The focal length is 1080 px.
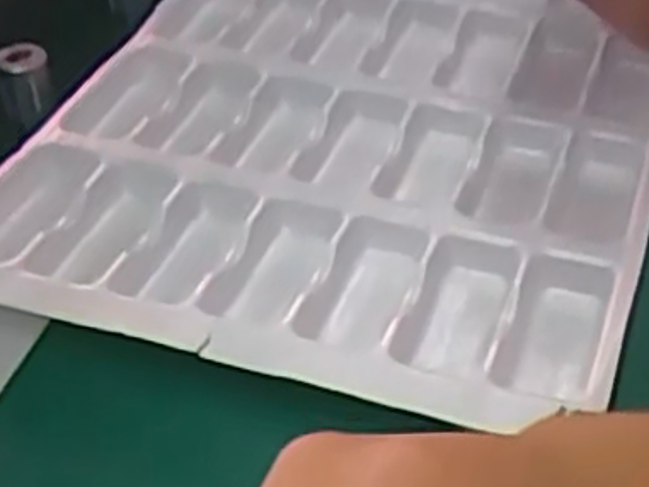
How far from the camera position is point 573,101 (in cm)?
59.5

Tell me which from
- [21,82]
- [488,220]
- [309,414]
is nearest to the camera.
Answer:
[309,414]

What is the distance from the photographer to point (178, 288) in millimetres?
531

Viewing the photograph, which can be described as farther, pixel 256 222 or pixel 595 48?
pixel 595 48

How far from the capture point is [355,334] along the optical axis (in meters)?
0.47

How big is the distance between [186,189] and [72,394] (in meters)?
0.13

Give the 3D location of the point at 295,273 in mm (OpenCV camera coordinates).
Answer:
(-14, 14, 514)

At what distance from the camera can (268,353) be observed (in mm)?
446

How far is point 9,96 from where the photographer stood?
62.4 cm

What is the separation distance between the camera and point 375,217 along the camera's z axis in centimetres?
51.8

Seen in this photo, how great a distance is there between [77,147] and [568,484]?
0.41m

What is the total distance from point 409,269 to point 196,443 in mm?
134

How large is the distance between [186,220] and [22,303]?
0.10m

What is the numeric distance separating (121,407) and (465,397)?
0.467 ft

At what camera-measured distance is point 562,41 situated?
2.128 ft

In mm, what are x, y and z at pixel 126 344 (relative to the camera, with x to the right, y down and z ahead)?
(-83, 43, 458)

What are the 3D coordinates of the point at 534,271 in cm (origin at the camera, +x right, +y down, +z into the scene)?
(9.6, 1.3, 49.5)

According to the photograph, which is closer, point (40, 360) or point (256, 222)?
point (40, 360)

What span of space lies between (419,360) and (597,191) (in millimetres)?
167

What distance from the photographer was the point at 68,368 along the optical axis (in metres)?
0.46

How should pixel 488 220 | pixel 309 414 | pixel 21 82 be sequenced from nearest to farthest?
1. pixel 309 414
2. pixel 488 220
3. pixel 21 82

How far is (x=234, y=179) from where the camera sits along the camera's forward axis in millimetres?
539
